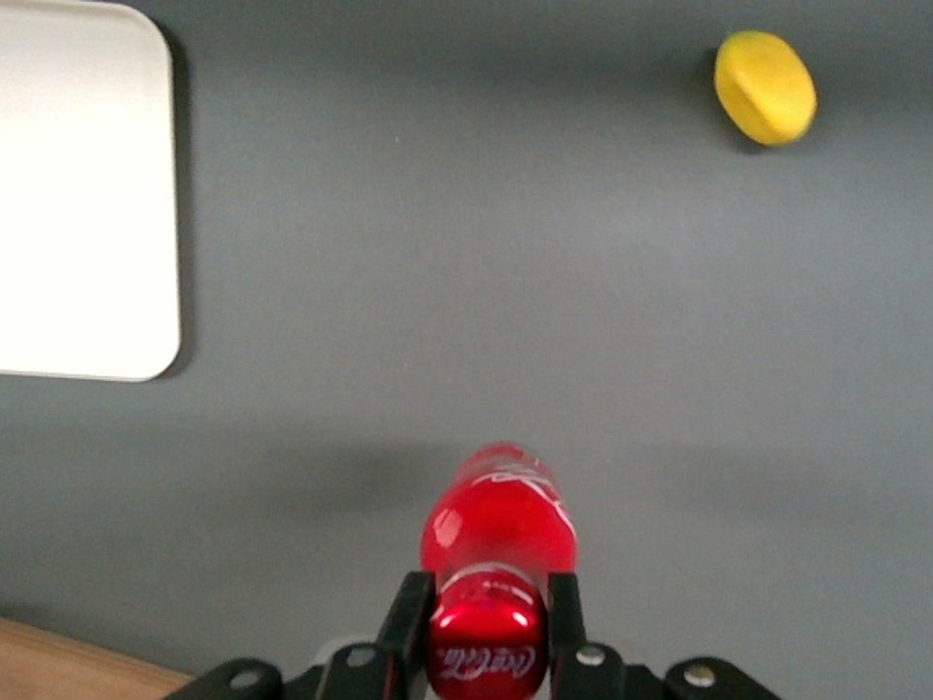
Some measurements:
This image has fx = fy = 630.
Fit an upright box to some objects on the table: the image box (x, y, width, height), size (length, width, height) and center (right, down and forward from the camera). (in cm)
1. yellow lemon: [715, 31, 102, 116]; [8.3, 5.5, 5.0]; [21.1, -18.9, 45.3] cm

